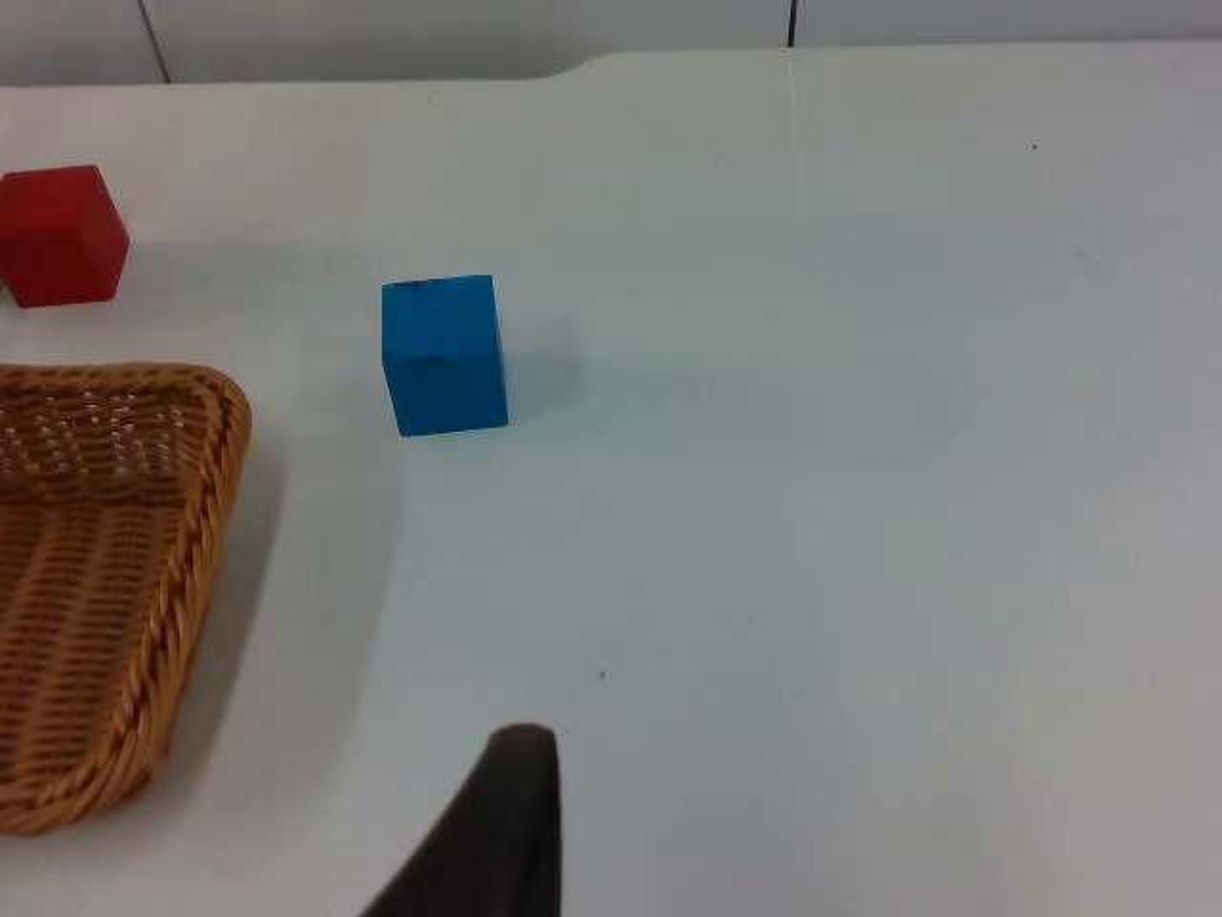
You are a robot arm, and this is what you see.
object width the blue cube	2.0in
